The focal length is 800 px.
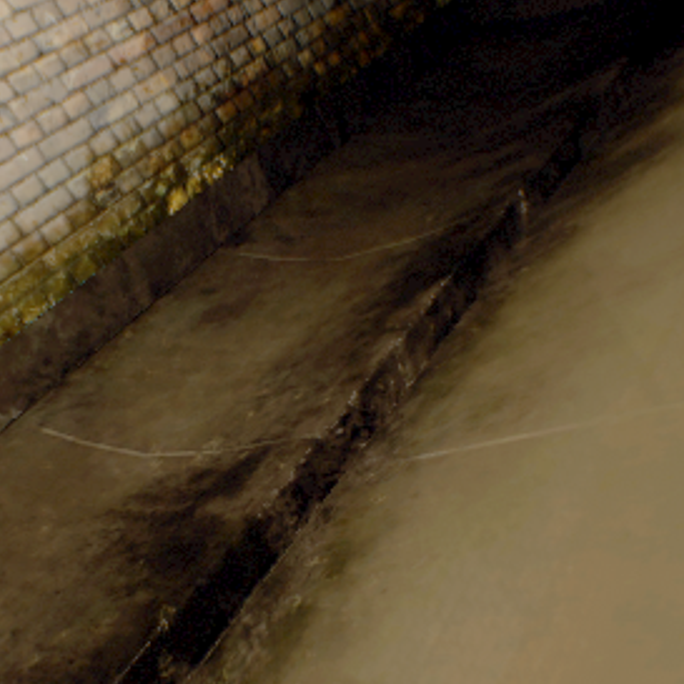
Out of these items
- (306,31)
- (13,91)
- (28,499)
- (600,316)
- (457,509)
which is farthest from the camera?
(306,31)

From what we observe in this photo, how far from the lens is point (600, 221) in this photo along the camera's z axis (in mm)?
2533

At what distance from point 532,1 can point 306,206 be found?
309cm

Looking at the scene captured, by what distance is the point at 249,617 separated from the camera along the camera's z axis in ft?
5.25

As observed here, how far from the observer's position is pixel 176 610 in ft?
5.05

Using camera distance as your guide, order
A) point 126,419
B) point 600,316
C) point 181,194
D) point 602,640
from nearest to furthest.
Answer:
point 602,640, point 600,316, point 126,419, point 181,194

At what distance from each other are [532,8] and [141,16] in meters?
3.01

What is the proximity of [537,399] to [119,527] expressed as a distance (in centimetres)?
110

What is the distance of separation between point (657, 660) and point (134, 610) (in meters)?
1.05

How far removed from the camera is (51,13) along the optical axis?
3.53 meters

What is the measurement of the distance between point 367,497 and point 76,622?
722mm

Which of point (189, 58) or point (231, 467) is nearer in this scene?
point (231, 467)

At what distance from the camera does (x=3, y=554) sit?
6.96ft

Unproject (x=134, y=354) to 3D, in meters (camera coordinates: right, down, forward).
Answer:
(-0.79, 0.06, 2.96)

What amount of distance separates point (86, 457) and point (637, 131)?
7.40 ft

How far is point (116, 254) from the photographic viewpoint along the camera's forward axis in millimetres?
3438

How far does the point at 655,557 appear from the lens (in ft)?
3.76

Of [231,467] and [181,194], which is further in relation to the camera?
[181,194]

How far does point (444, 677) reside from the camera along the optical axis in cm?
114

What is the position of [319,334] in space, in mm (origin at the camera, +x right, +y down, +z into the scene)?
(-87, -11, 2653)

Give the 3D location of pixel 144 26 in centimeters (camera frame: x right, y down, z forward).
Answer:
(-95, -145, 390)

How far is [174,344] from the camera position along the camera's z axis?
9.79 ft

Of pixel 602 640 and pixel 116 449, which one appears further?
pixel 116 449
